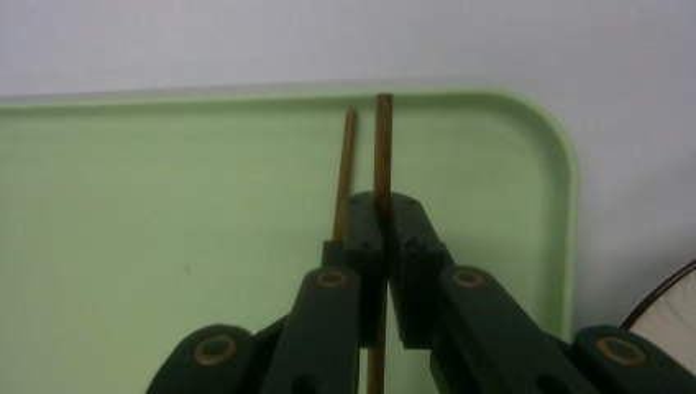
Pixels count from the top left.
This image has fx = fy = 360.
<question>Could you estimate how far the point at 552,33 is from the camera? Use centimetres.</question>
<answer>13.6 centimetres</answer>
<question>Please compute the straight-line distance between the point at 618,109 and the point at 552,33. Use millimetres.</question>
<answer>37 millimetres</answer>
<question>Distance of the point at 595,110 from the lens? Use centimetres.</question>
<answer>13.1 centimetres</answer>
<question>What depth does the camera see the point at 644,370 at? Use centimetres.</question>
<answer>5.0 centimetres</answer>
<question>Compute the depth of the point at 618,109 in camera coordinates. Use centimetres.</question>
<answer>12.9 centimetres</answer>
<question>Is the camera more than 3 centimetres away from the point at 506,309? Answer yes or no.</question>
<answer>Yes</answer>
